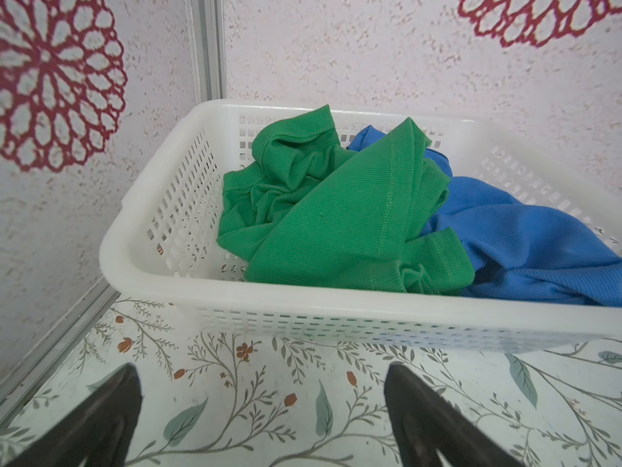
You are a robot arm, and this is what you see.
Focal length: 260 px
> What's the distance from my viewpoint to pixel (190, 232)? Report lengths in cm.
Around 22.4 centimeters.
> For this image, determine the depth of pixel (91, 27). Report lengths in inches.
Around 8.3 inches.
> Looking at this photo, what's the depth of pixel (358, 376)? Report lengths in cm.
Around 21.1 centimeters.
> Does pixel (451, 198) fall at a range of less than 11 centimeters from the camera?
Nope.
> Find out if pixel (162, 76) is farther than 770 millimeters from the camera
Nope.
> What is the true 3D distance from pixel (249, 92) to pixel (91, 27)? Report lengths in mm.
Around 230 millimeters.
